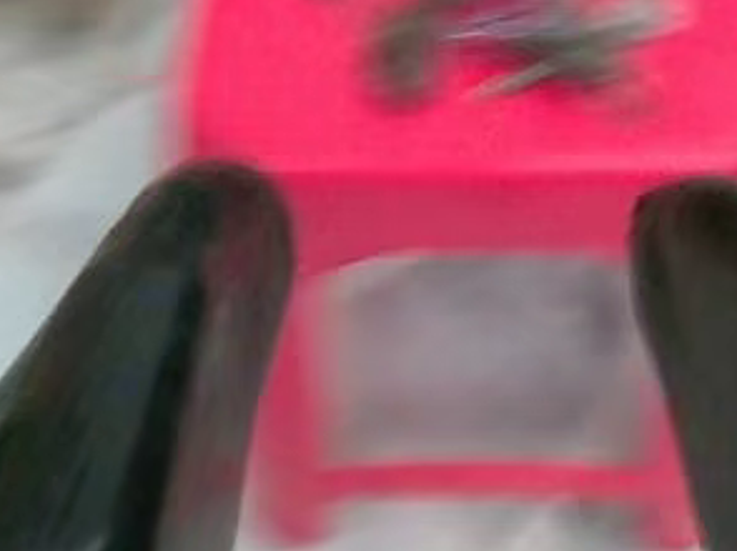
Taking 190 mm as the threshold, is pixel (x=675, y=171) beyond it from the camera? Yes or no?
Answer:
yes
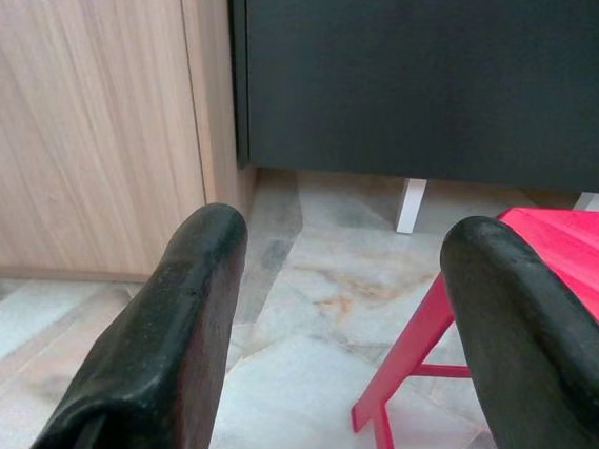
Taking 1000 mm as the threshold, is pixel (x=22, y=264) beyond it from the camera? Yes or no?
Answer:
no
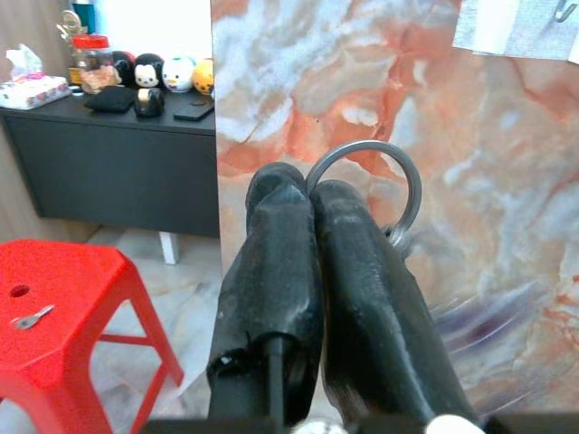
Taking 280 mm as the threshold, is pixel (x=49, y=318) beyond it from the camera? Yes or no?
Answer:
yes
